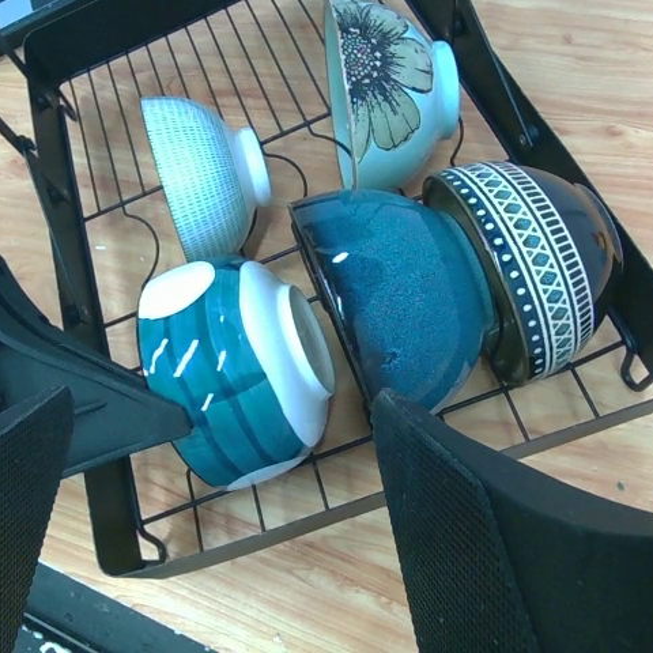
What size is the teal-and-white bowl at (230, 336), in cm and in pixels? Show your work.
Physical span ≈ 10.3 cm
Edges: (194, 262), (284, 471)
Span in the image = sqrt((284 - 194)^2 + (471 - 262)^2) = 228 px
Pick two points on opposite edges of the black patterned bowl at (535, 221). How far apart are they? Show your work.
Physical span ≈ 9.0 cm
Edges: (498, 162), (576, 353)
Span in the image = sqrt((576 - 498)^2 + (353 - 162)^2) = 206 px
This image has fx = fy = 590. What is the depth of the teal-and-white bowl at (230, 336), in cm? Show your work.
Distance = focal length * physical span / span in the image = 590 * 10.3 / 228 = 26.7 cm
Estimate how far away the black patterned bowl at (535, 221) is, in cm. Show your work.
Distance = focal length * physical span / span in the image = 590 * 9.0 / 206 = 25.8 cm
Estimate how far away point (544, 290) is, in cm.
23.3
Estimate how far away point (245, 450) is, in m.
0.25
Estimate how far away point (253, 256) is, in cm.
39.8
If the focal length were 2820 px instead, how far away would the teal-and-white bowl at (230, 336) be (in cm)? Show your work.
Distance = focal length * physical span / span in the image = 2820 * 10.3 / 228 = 127.4 cm
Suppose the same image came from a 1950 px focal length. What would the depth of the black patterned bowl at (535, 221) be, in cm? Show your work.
Distance = focal length * physical span / span in the image = 1950 * 9.0 / 206 = 85.2 cm
